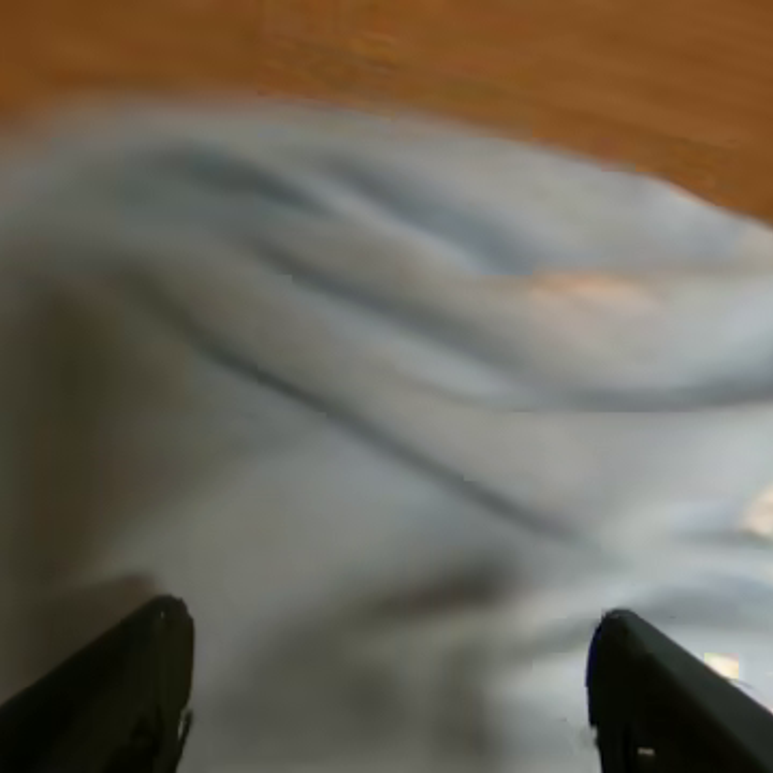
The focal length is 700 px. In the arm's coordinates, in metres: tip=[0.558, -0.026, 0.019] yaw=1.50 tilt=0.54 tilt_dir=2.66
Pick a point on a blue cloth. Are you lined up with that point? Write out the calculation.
Blue cloth: pixel (417, 430)
Going straight down, the gripper lands at: (358, 590)
Error right in the image: about 0.010 m
Error up in the image: about 0.027 m
Image right, in the arm's axes = (cos(yaw), sin(yaw)) = (cos(1.50), sin(1.50)) = (0.071, 0.997)
Image up, in the arm's axes = (-sin(yaw), cos(yaw)) = (-0.997, 0.071)
Move = error right * image right + error up * image up = 0.010 * (0.071, 0.997) + 0.027 * (-0.997, 0.071) = (-0.026, 0.012) m
Target = tip + move = (0.558, -0.026) + (-0.026, 0.012) = (0.532, -0.014) m
Length of the move = sqrt((-0.026)^2 + 0.012^2) = 0.029 m
Lined up (within 0.02 m)? 0.029 >= 0.02, so no
